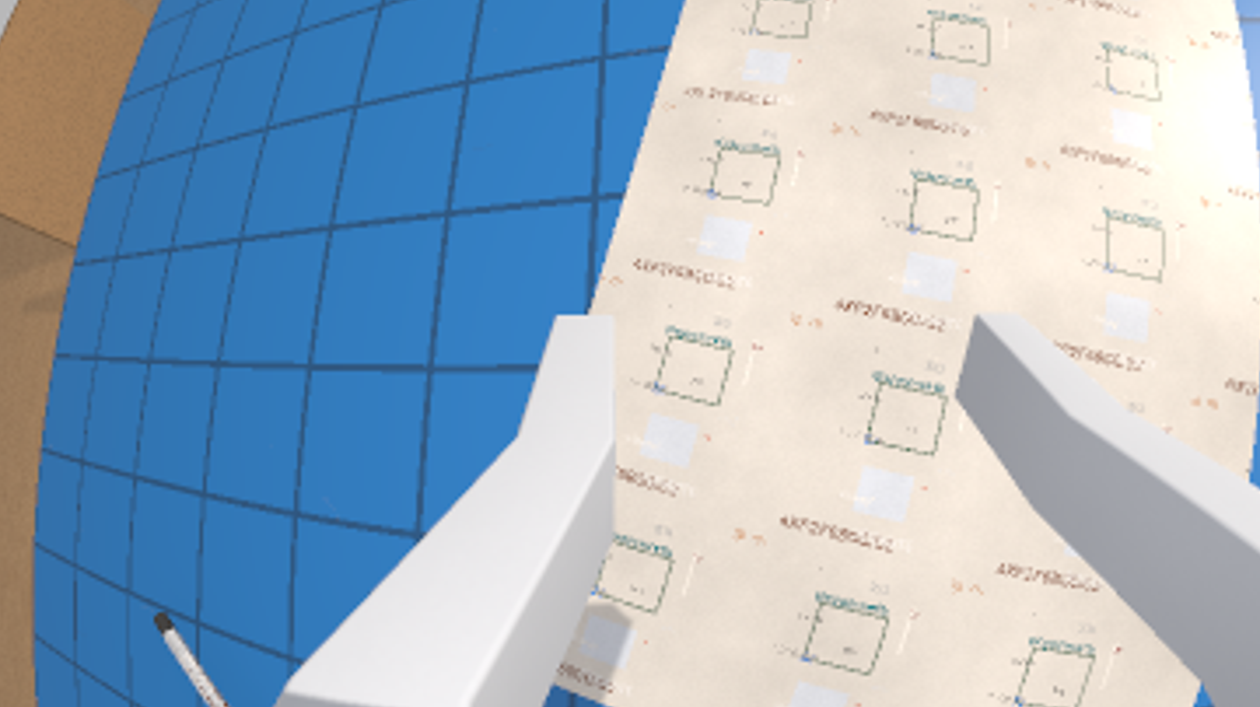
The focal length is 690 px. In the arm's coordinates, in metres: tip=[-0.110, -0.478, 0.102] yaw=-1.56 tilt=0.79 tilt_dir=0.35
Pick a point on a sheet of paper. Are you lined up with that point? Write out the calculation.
Sheet of paper: at (831, 323)
Spot straight below the gripper: (819, 425)
Error right in the image ≈ 0.005 m
Error up in the image ≈ 0.029 m
Image right, in the arm's axes = (cos(yaw), sin(yaw)) = (cos(-1.56), sin(-1.56)) = (0.011, -1.000)
Image up, in the arm's axes = (-sin(yaw), cos(yaw)) = (1.000, 0.011)
Move = error right × image right + error up × image up = 0.005 × (0.011, -1.000) + 0.029 × (1.000, 0.011) = (0.029, -0.005) m
Goal = tip + move = (-0.110, -0.478) + (0.029, -0.005) = (-0.081, -0.483) m
Distance to move = √(0.029² + (-0.005)²) = 0.029 m
Lined up (within 0.02 m)? 0.029 ≥ 0.02, so no
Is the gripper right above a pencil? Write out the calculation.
Pencil: at (204, 680)
Spot straight below the gripper: (819, 425)
Error right in the image ≈ -0.230 m
Error up in the image ≈ -0.108 m
Image right, in the arm's axes = (cos(yaw), sin(yaw)) = (cos(-1.56), sin(-1.56)) = (0.011, -1.000)
Image up, in the arm's axes = (-sin(yaw), cos(yaw)) = (1.000, 0.011)
Move = error right × image right + error up × image up = -0.230 × (0.011, -1.000) + (-0.108) × (1.000, 0.011) = (-0.111, 0.229) m
Goal = tip + move = (-0.110, -0.478) + (-0.111, 0.229) = (-0.221, -0.249) m
Distance to move = √((-0.111)² + 0.229²) = 0.254 m
Lined up (within 0.02 m)? 0.254 ≥ 0.02, so no
